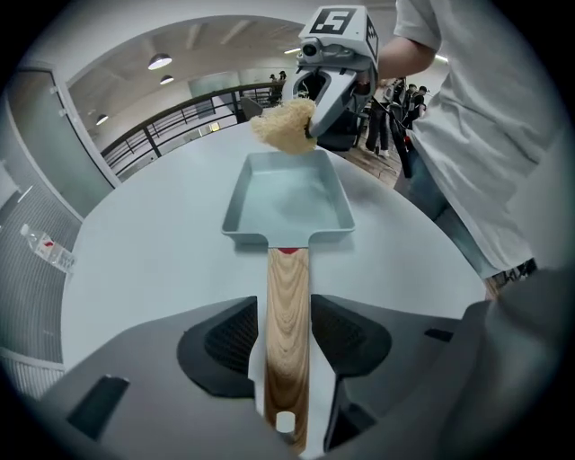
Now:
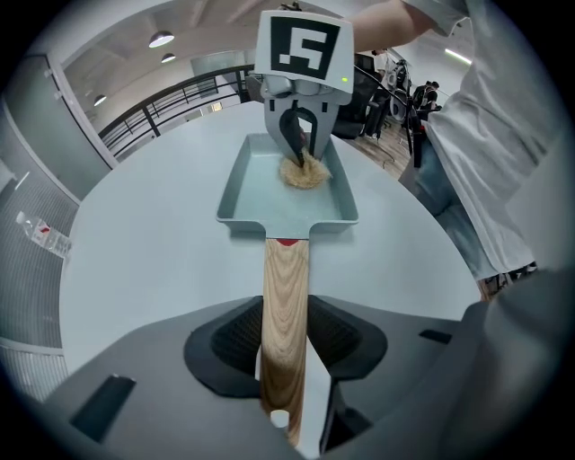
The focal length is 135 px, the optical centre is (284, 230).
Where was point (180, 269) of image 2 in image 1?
[181, 285]
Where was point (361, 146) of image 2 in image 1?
[355, 157]
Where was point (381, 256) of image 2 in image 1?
[380, 265]
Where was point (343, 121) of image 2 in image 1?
[337, 134]
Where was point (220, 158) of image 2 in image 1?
[220, 177]
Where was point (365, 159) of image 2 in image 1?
[359, 169]
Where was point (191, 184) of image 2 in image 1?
[193, 203]
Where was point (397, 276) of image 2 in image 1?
[398, 284]
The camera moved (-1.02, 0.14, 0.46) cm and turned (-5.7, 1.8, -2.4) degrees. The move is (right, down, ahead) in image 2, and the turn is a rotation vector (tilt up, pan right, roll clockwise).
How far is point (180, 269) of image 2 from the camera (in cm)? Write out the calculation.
Same point in image 1: (181, 285)
Lens distortion: too large to triangulate
Depth by eye ≈ 14.3 cm
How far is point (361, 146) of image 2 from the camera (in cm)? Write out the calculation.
Same point in image 1: (355, 157)
Lens distortion: too large to triangulate
Depth by eye ≈ 148.2 cm
